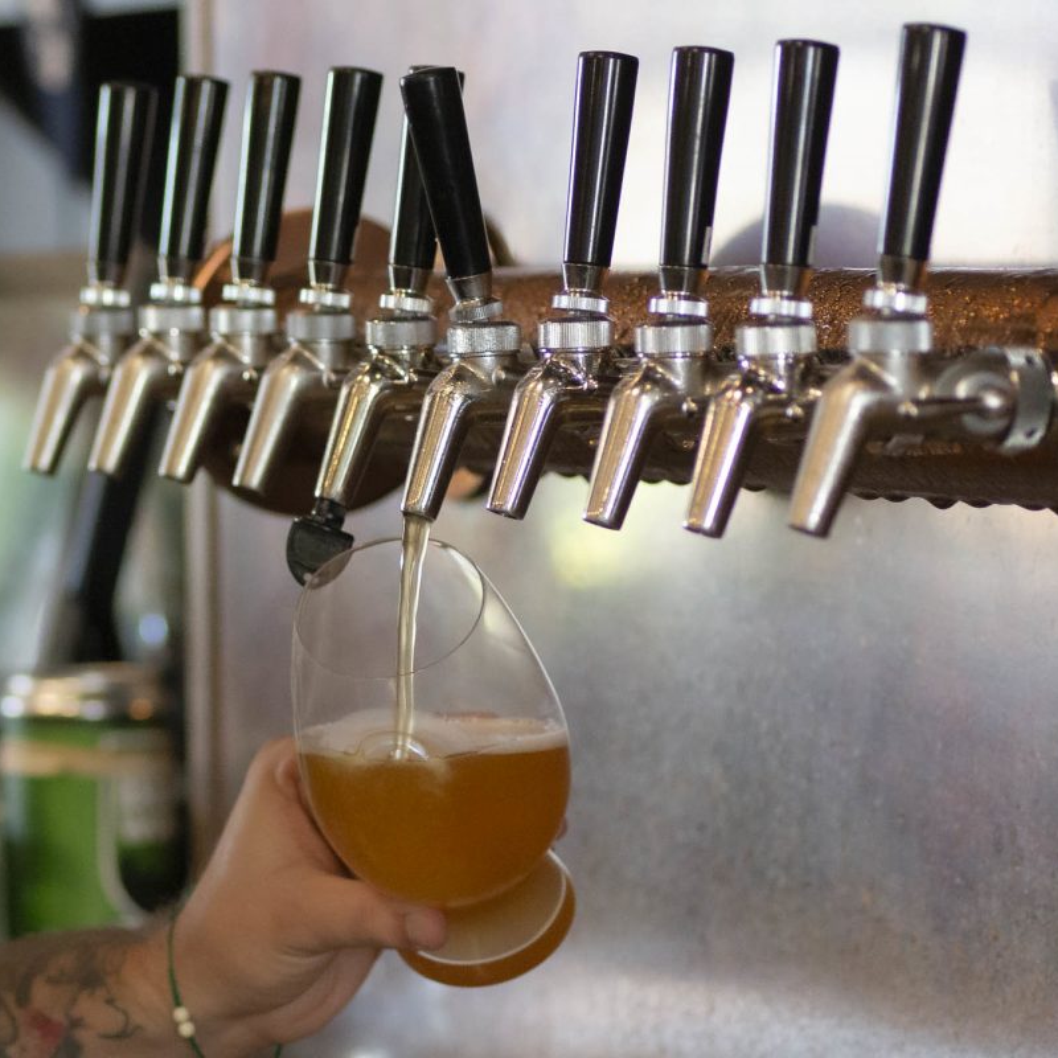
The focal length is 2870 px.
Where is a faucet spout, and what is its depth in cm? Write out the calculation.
Location: (839, 442)
Endpoints: (800, 532), (873, 363)
Size in pixels = sqrt((873 - 800)^2 + (532 - 363)^2) = 184 px
Actual size: about 5.9 cm
Depth = focal length * actual size / size in pixels = 2870 * 5.9 / 184 = 92.0 cm
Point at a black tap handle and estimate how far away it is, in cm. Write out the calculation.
Location: (919, 136)
Endpoints: (903, 257), (935, 25)
Size in pixels = sqrt((935 - 903)^2 + (257 - 25)^2) = 234 px
Actual size: about 7.5 cm
Depth = focal length * actual size / size in pixels = 2870 * 7.5 / 234 = 92.0 cm
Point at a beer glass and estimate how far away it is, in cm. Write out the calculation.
Location: (437, 765)
Endpoints: (360, 546), (516, 975)
Size in pixels = sqrt((516 - 360)^2 + (975 - 546)^2) = 456 px
Actual size: about 17.6 cm
Depth = focal length * actual size / size in pixels = 2870 * 17.6 / 456 = 110.8 cm
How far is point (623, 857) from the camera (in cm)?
138.3
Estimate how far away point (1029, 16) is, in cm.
117.1
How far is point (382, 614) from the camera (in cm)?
113.6
